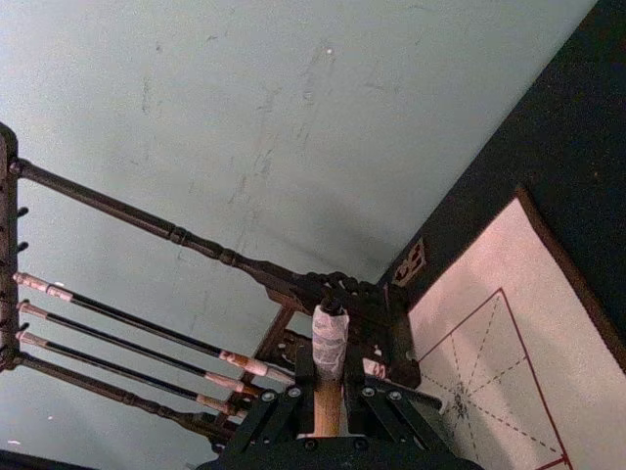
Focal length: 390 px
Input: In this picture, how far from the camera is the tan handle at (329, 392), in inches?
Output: 6.3
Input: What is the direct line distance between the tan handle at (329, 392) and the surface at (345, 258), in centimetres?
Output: 27.4
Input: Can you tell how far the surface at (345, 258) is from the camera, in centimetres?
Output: 43.0
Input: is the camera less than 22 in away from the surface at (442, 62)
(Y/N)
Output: Y
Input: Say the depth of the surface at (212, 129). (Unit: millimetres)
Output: 355
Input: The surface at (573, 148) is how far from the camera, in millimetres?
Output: 227
